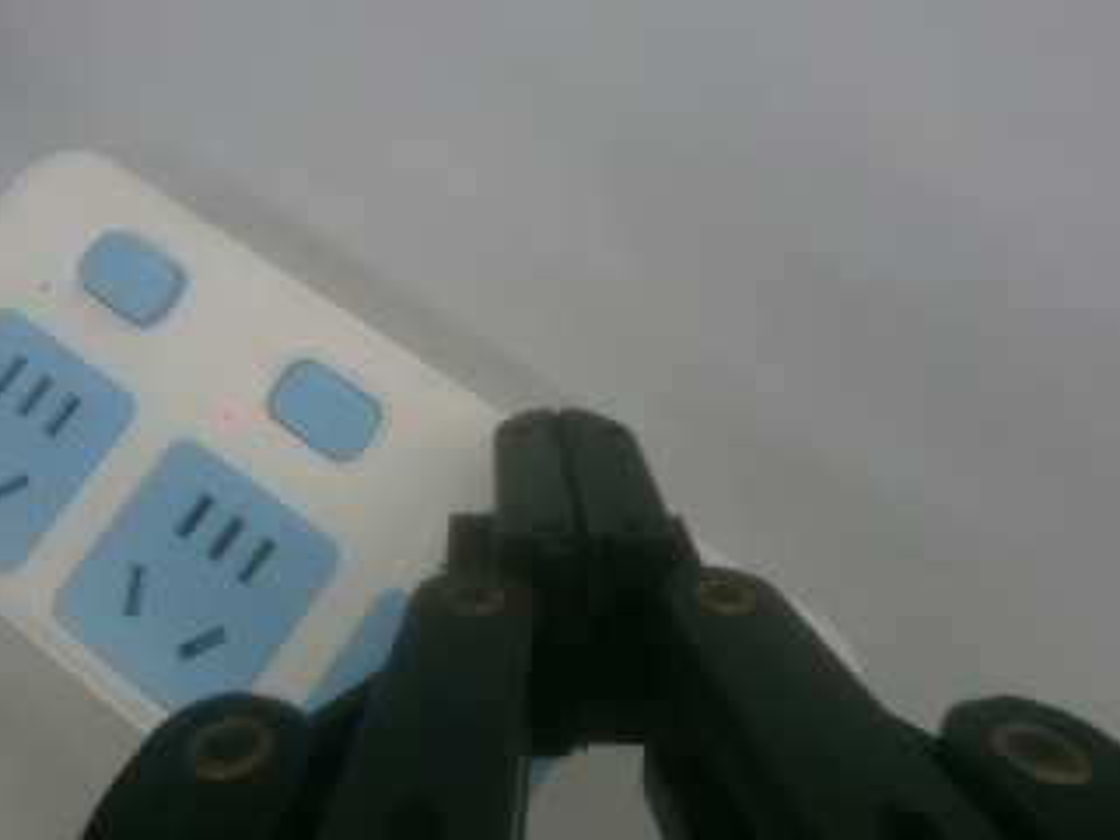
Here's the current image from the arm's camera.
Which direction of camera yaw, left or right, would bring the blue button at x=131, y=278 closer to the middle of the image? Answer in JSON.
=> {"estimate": "left"}
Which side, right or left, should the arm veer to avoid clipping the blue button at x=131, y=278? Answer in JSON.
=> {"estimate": "right"}
